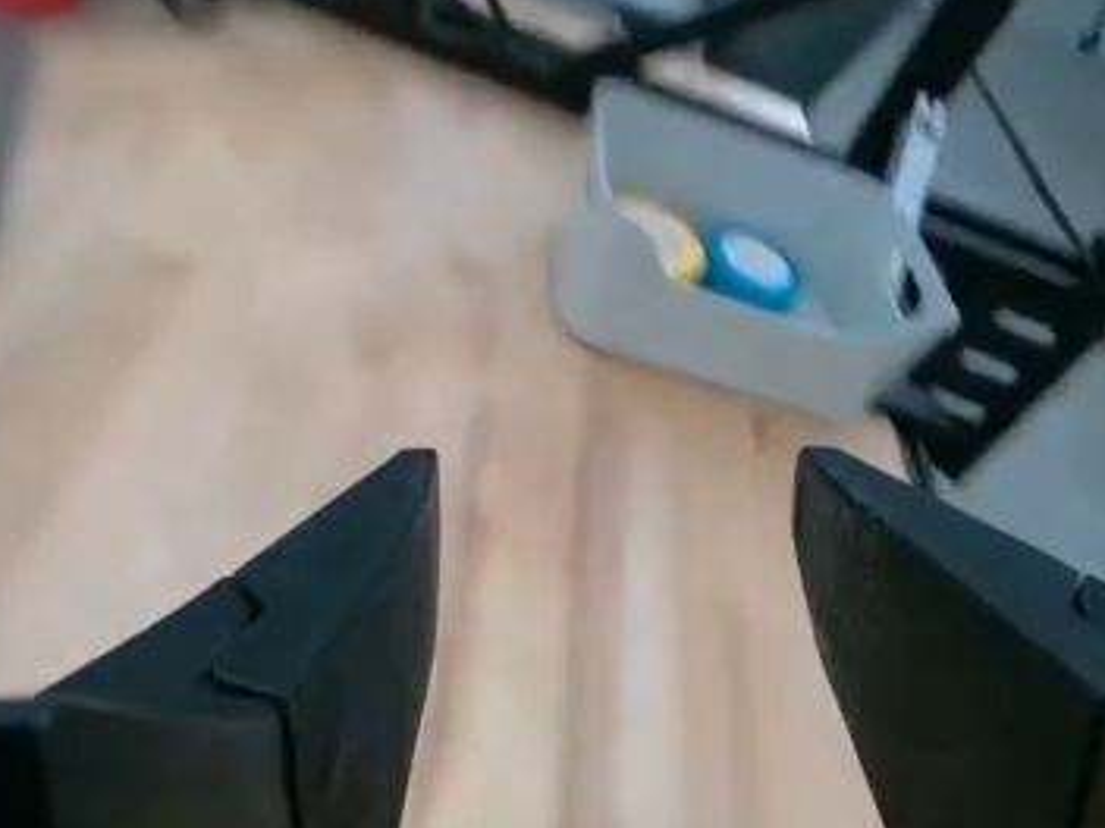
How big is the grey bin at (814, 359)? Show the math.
True span ≈ 20.3 cm
Edges: (584, 207), (957, 320)
Apparent span = √((957 - 584)² + (320 - 207)²) = 390 px
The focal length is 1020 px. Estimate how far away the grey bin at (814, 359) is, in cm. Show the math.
Distance from the camera = focal length × true span / apparent span = 1020 × 20.3 / 390 = 53.1 cm
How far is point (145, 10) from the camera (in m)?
0.612
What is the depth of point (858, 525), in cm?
8.9
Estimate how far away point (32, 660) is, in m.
0.306
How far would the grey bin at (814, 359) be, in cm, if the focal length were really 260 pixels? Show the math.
Distance from the camera = focal length × true span / apparent span = 260 × 20.3 / 390 = 13.5 cm
